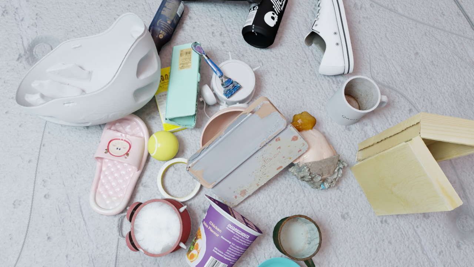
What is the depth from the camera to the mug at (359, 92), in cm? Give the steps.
Edges: (328, 114), (377, 86)
Actual size across the line of sight ≈ 12.7 cm
Apparent size = sqrt((377 - 328)^2 + (114 - 86)^2) = 56 px
Focal length ≈ 340 px
Depth = focal length * actual size / apparent size = 340 * 12.7 / 56 = 77.1 cm
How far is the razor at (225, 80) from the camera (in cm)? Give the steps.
Edges: (191, 45), (236, 91)
Actual size across the line of sight ≈ 13.9 cm
Apparent size = sqrt((236 - 191)^2 + (91 - 45)^2) = 64 px
Depth = focal length * actual size / apparent size = 340 * 13.9 / 64 = 73.8 cm
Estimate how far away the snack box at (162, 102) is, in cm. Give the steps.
Edges: (161, 68), (177, 131)
Actual size across the line of sight ≈ 14.7 cm
Apparent size = sqrt((177 - 161)^2 + (131 - 68)^2) = 65 px
Depth = focal length * actual size / apparent size = 340 * 14.7 / 65 = 76.9 cm
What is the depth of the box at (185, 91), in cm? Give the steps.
Edges: (187, 43), (179, 126)
Actual size across the line of sight ≈ 17.9 cm
Apparent size = sqrt((187 - 179)^2 + (126 - 43)^2) = 83 px
Depth = focal length * actual size / apparent size = 340 * 17.9 / 83 = 73.3 cm
